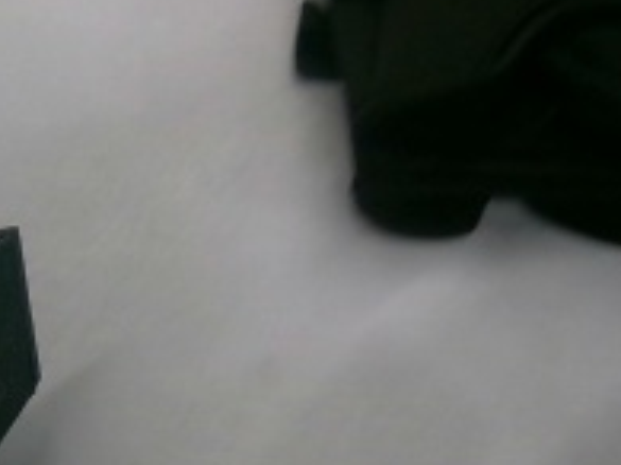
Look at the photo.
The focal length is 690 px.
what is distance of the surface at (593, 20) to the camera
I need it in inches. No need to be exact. 5 in.
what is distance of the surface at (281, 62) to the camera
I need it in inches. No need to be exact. 6 in.
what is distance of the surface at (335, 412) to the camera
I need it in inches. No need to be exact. 5 in.
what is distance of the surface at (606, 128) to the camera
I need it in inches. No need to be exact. 5 in.
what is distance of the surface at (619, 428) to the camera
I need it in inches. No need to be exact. 5 in.
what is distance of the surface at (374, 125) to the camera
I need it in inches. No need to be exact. 5 in.
